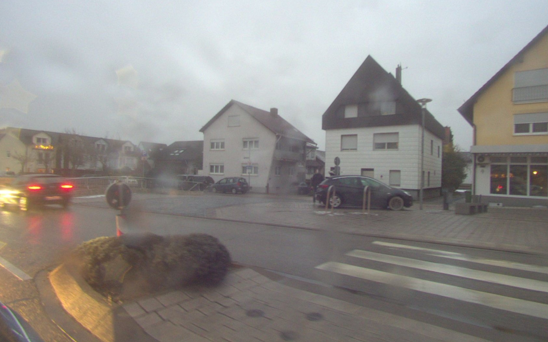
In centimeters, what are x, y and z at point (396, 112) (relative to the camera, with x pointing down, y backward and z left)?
(-495, -2779, -1061)

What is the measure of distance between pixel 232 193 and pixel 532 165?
23.7m

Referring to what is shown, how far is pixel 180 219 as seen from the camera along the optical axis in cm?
1058

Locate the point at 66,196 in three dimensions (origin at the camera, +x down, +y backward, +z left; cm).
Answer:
(97, -1266, 805)

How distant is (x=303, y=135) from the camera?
43.0 metres

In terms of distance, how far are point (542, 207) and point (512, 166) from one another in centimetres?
301

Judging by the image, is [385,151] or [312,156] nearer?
[385,151]

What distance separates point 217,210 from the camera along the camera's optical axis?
12749 mm

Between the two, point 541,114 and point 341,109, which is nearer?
point 541,114

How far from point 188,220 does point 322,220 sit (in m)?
4.29

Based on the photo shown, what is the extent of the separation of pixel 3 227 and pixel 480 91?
1063 inches

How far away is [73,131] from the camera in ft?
190

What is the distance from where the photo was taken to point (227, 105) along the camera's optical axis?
36.7 m

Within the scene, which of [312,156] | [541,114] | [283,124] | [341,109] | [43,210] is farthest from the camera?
[312,156]

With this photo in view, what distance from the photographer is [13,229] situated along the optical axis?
902 cm

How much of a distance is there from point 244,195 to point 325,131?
1006cm

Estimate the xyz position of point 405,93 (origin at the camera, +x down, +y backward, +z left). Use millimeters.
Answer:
(-6415, -27244, -11148)

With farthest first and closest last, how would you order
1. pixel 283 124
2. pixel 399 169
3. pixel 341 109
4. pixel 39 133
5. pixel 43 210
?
pixel 39 133 > pixel 283 124 > pixel 341 109 > pixel 399 169 > pixel 43 210

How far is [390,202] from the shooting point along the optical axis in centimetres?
1382

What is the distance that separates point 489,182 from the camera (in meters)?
22.5

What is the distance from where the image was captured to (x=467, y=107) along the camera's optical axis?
23295 millimetres

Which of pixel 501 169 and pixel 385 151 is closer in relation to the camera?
pixel 501 169

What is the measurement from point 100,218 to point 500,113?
978 inches
